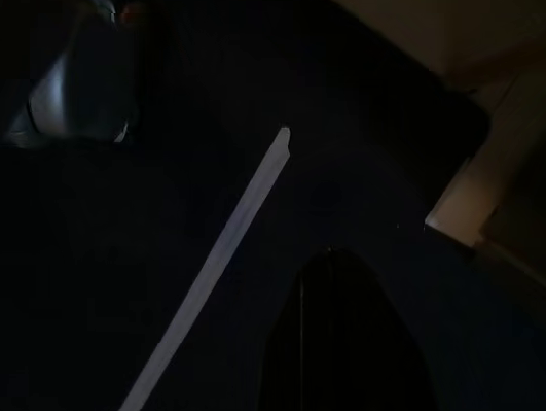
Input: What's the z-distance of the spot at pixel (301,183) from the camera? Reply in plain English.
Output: From the lens, the spot at pixel (301,183) is about 60.0cm away.
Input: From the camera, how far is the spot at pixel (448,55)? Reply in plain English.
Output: In this image, the depth of the spot at pixel (448,55) is roughly 58.6cm.
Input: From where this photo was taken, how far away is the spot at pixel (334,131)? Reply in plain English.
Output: Seen from the camera, the spot at pixel (334,131) lies at a depth of 58.9cm.
